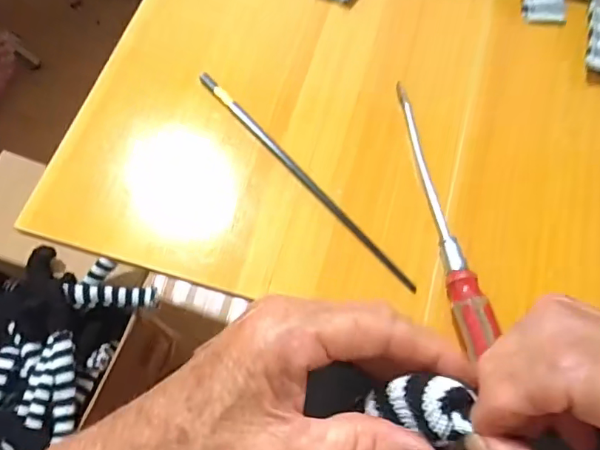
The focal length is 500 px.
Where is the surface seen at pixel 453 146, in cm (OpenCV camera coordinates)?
(11.8, -6.1, 38.5)

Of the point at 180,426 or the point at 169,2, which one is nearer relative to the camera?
the point at 180,426

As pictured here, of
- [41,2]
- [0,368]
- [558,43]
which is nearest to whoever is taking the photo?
[558,43]

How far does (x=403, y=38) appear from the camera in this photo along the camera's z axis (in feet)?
1.385

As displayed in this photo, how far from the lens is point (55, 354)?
1.794 ft

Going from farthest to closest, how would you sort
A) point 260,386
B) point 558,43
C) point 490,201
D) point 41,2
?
point 41,2, point 558,43, point 490,201, point 260,386

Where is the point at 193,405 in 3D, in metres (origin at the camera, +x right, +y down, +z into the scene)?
(-0.039, 0.066, 0.182)

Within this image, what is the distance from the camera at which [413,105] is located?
39.8 centimetres

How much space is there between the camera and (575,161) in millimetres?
379

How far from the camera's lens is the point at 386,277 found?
0.345 meters

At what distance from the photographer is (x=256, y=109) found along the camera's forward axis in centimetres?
39.8

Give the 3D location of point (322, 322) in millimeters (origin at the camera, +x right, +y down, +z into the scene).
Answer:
(8, 36, 182)

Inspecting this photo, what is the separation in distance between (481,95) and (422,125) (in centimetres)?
5.8

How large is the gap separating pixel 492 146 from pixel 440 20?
0.126m

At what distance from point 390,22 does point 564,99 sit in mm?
156

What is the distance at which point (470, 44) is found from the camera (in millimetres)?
421

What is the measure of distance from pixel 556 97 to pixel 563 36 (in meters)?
0.064

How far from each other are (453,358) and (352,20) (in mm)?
337

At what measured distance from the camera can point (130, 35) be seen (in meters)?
0.428

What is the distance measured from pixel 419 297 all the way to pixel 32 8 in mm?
1223

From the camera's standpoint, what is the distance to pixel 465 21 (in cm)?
42.8

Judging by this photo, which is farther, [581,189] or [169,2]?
[169,2]
